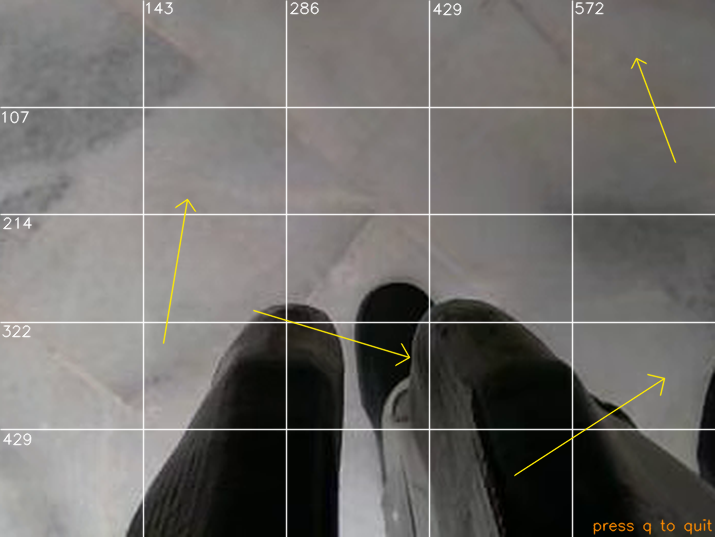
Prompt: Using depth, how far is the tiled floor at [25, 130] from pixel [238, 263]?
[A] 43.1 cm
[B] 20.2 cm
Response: [B] 20.2 cm

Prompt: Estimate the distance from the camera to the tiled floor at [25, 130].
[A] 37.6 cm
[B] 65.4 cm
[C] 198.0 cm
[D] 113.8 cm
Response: [B] 65.4 cm

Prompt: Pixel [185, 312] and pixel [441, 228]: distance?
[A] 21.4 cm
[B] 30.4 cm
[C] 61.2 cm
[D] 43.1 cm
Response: [A] 21.4 cm

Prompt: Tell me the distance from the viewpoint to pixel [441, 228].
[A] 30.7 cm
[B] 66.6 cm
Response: [B] 66.6 cm

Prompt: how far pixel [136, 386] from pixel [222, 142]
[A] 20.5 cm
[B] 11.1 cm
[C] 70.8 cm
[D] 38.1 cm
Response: [A] 20.5 cm

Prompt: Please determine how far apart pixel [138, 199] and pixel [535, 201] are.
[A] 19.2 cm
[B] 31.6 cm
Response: [B] 31.6 cm

